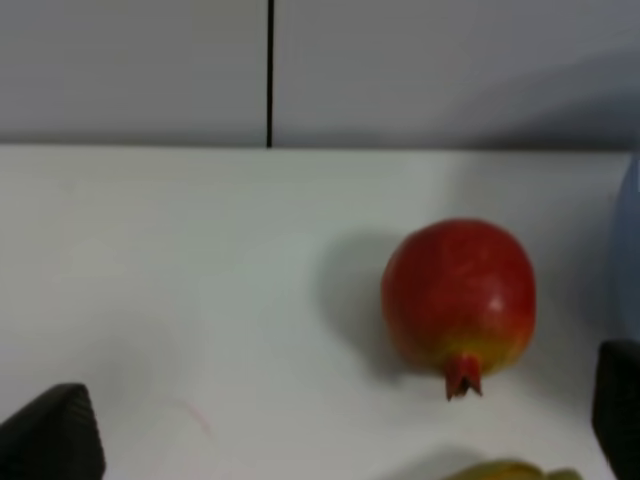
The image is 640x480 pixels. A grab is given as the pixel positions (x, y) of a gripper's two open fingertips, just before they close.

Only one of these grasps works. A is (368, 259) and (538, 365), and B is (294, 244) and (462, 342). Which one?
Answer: A

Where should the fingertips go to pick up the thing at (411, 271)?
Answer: [[374, 239], [546, 369]]

